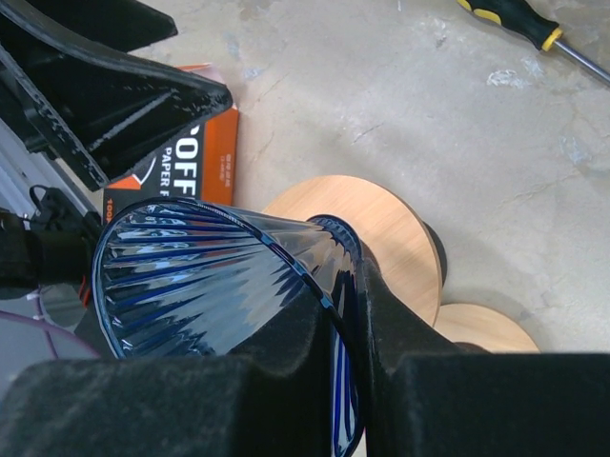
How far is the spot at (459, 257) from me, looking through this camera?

33.4 cm.

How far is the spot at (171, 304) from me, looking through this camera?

14.4 cm.

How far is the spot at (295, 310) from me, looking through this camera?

10.2 cm.

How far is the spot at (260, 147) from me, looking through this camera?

42.6 cm.

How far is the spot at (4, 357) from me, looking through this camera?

61.1 cm.

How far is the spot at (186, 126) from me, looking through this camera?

23.0 cm.

